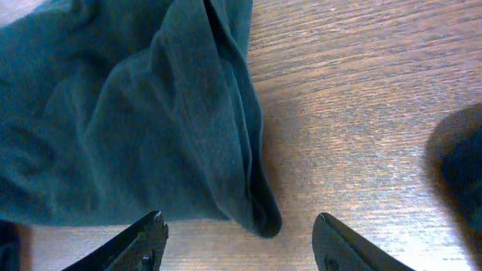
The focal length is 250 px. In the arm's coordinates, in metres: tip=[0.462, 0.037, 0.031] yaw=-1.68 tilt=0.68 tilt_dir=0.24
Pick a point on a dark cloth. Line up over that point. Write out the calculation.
Dark cloth: at (131, 124)
Spot straight below the gripper: (242, 222)
Offset right in the image ~ -0.064 m
Offset up in the image ~ 0.046 m
Image right, in the arm's axes = (cos(yaw), sin(yaw)) = (cos(-1.68), sin(-1.68)) = (-0.109, -0.994)
Image up, in the arm's axes = (-sin(yaw), cos(yaw)) = (0.994, -0.109)
Move = offset right * image right + offset up * image up = -0.064 * (-0.109, -0.994) + 0.046 * (0.994, -0.109) = (0.053, 0.059) m
Goal = tip + move = (0.462, 0.037) + (0.053, 0.059) = (0.515, 0.096) m
Length of the move = sqrt(0.053**2 + 0.059**2) = 0.079 m
Lined up already (within 0.02 m)? 0.079 >= 0.02, so no
